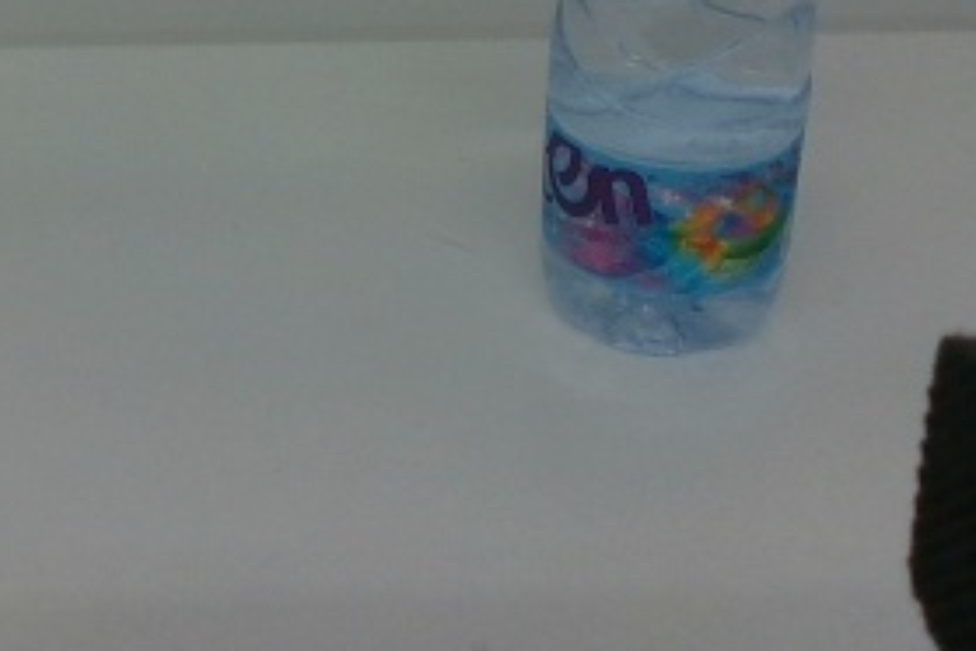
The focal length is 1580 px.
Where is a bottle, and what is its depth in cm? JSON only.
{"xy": [683, 12], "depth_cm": 37.1}
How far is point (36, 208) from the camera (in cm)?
50.6
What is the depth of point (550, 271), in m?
0.428
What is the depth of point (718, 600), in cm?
35.1
